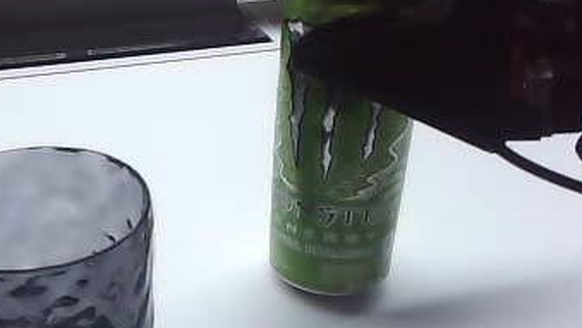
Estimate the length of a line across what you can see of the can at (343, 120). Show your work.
Physical span ≈ 5.5 cm
Endpoints: (277, 112), (411, 129)
Apparent span = √((411 - 277)² + (129 - 112)²) = 135 px
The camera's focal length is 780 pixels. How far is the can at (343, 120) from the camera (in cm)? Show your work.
Distance from the camera = focal length · physical span / apparent span = 780 · 5.5 / 135 = 31.8 cm
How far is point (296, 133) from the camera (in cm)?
32.0
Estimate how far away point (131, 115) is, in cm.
52.5
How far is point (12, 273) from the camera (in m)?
0.219
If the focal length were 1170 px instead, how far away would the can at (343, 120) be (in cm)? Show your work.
Distance from the camera = focal length · physical span / apparent span = 1170 · 5.5 / 135 = 47.7 cm
